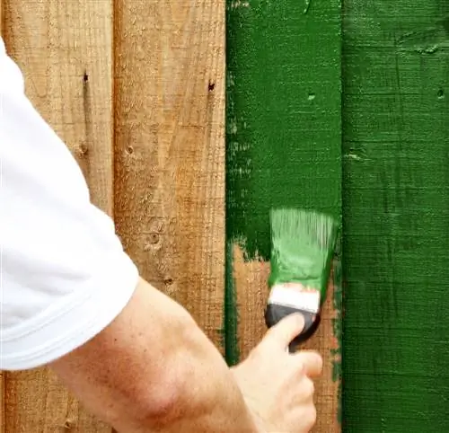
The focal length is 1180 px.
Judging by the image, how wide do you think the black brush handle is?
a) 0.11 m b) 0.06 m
b)
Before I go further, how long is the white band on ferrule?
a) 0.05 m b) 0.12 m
a)
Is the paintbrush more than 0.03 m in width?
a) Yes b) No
a)
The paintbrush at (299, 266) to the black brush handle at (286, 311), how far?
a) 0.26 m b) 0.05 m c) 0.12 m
b)
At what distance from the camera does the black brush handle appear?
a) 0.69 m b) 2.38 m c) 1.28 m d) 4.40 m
c)
